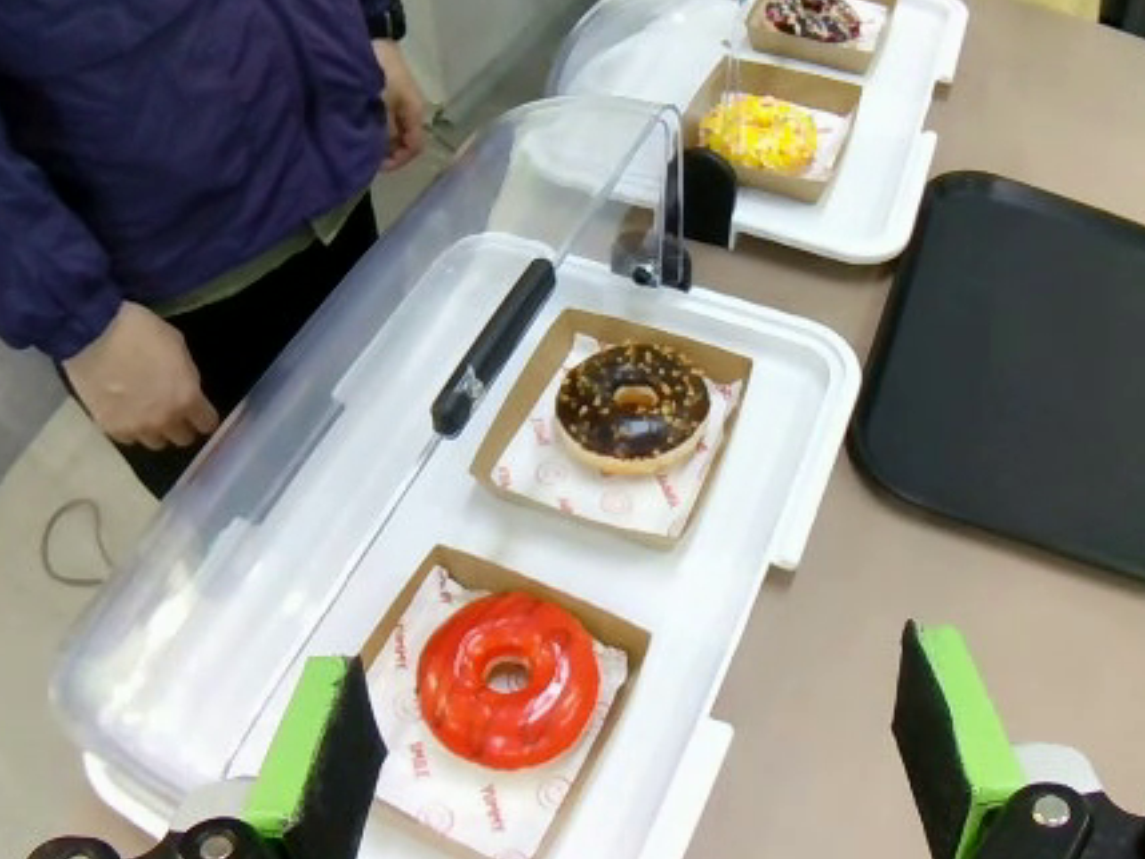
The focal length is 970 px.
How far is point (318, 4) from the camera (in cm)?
63.8
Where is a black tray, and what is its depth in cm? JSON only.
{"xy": [1044, 385], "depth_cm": 61.2}
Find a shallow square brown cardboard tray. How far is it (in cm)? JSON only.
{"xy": [716, 364], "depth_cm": 61.1}
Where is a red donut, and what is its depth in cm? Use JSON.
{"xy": [521, 729], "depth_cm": 44.2}
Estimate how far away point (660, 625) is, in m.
0.510
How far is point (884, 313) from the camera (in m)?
0.653
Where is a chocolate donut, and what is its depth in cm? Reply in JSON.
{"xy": [633, 404], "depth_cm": 58.3}
